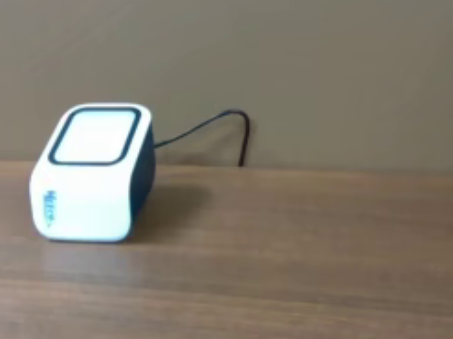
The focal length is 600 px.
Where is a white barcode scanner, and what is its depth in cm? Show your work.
Pixel: (94, 173)
Edges: (33, 172), (154, 172)
Span in pixels = 154 - 33 = 121 px
Physical span ≈ 10.5 cm
Distance = focal length · physical span / span in pixels = 600 · 10.5 / 121 = 52.1 cm
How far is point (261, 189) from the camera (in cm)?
59.2
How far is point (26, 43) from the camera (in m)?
0.633
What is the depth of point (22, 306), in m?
0.433
